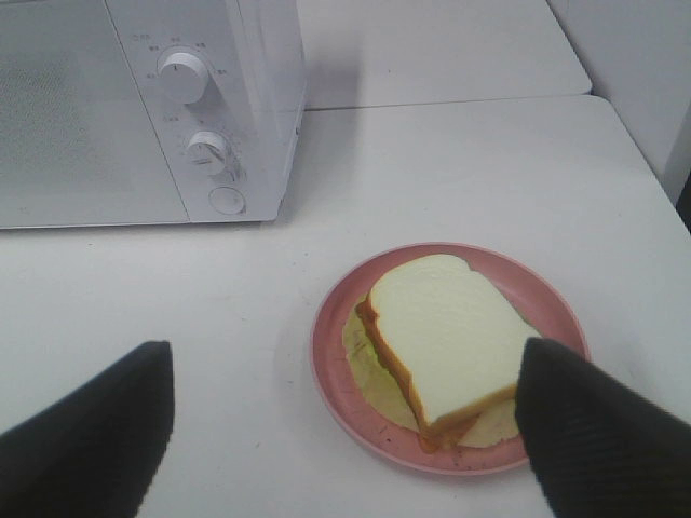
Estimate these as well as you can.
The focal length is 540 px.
Q: Determine the axial distance between the fingertips and the round button near (227,200). [cm] Roughly is fine. Return JSON.
A: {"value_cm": 42}
Q: What advance is still needed to bring the fingertips level with the pink plate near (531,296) (cm)? Roughly is fine. Return JSON.
A: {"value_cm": 31}
Q: Relative to my fingertips, how far to the side is the pink plate (cm)? Roughly is fine. Return JSON. Positive means right.
A: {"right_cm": 16}
Q: My fingers vs the round button near (227,200): how far apart, left to right (cm)? Roughly is fine. Return JSON. Use signs: + is right.
A: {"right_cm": -11}
